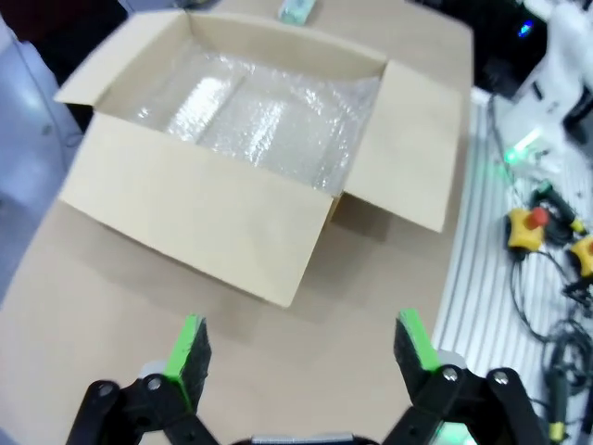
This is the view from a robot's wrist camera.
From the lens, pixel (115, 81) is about 0.414 meters away.
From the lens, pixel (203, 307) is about 0.397 meters away.
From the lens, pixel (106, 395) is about 0.083 meters away.
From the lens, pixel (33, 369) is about 0.333 meters away.
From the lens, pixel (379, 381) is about 0.378 meters away.
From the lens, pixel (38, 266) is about 0.389 meters away.
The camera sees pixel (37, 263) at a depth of 0.390 meters.
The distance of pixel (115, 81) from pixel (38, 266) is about 0.297 meters.
